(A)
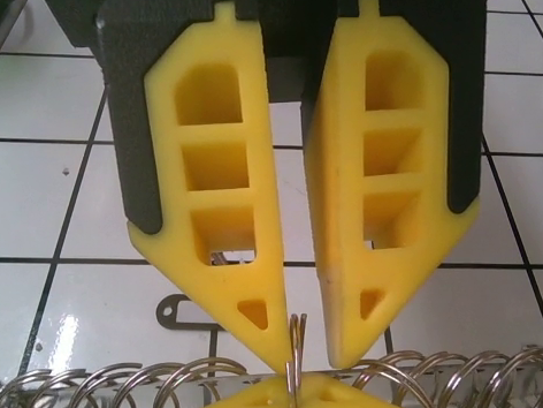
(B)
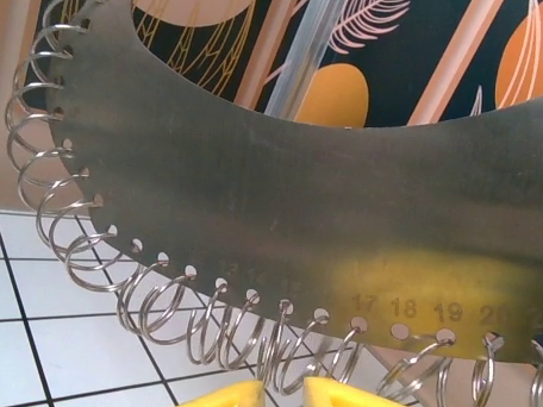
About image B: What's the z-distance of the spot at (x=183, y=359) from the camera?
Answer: 46.4 centimetres
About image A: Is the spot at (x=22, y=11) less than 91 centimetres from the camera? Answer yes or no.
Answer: Yes
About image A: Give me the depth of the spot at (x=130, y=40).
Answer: 7.8 centimetres
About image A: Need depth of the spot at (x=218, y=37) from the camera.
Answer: 7.8 centimetres
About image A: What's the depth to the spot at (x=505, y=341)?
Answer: 25.7 centimetres
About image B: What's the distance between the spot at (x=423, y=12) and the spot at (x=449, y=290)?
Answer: 65.3 centimetres
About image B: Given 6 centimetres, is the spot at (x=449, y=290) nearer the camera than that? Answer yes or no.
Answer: No
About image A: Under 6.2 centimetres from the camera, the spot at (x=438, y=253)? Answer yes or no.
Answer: No
